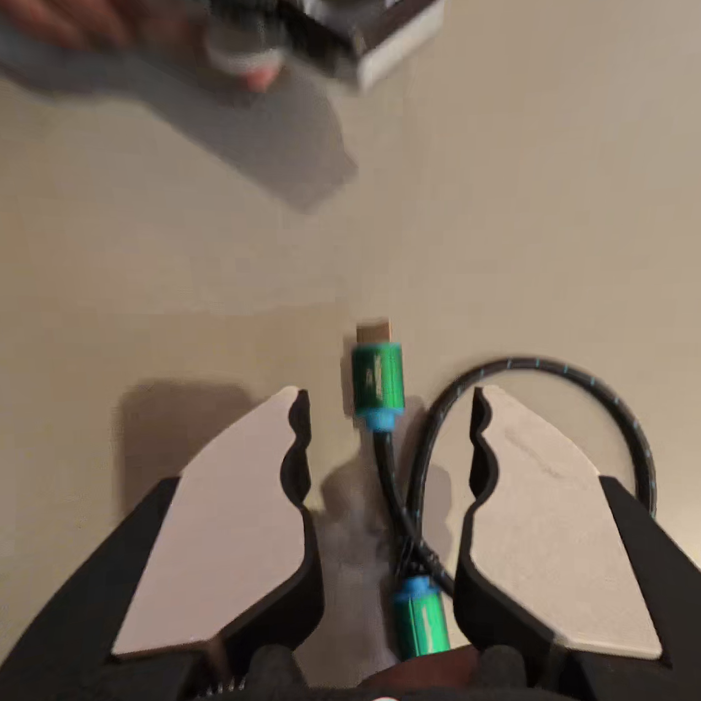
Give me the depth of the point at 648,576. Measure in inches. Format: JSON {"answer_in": 2.4}
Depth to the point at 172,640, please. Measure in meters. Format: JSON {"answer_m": 0.059}
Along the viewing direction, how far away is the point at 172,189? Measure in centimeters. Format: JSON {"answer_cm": 21.3}
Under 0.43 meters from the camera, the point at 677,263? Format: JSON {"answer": true}
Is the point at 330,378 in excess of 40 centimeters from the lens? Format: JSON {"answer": false}
